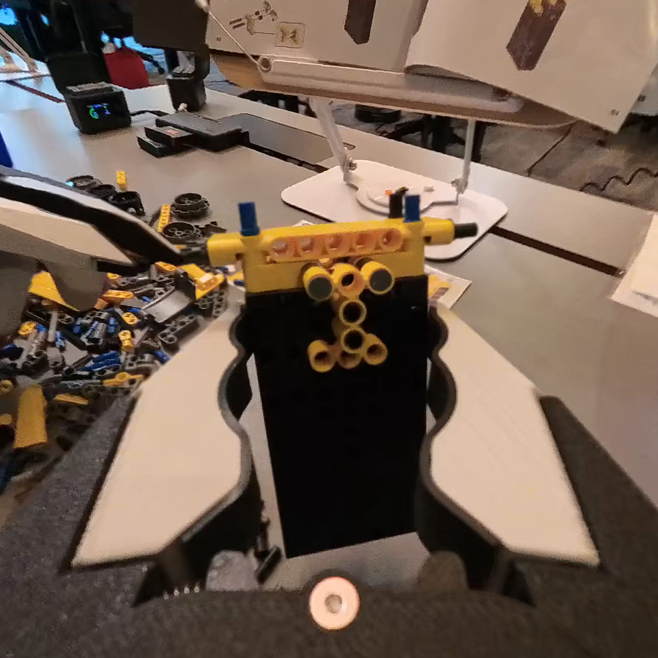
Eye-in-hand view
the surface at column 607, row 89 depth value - 23.9 centimetres
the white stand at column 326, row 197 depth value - 48.0 centimetres
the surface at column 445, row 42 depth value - 27.0 centimetres
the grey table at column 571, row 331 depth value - 31.2 centimetres
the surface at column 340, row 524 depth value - 14.7 centimetres
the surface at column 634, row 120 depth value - 312.7 centimetres
